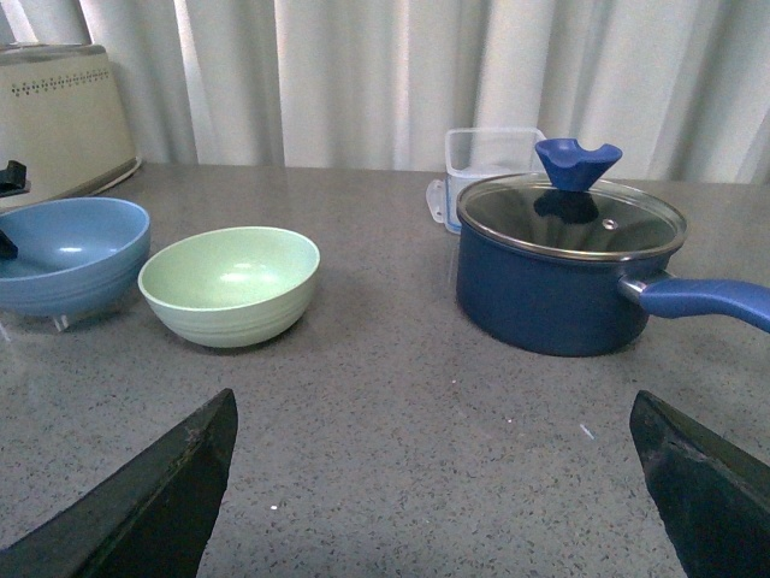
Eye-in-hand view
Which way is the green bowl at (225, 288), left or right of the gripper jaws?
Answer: left
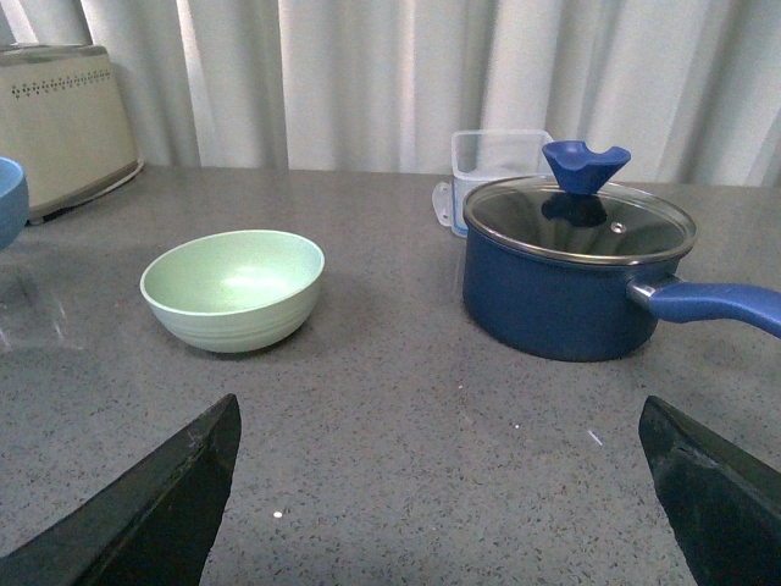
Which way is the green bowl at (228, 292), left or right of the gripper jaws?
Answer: left
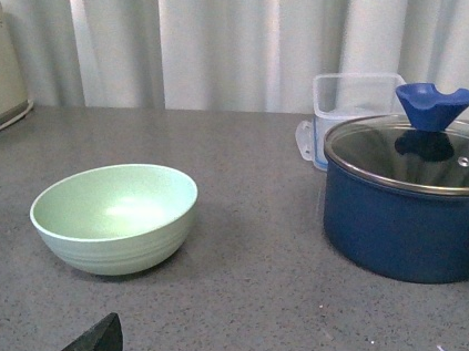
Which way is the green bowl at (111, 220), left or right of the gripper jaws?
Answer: left
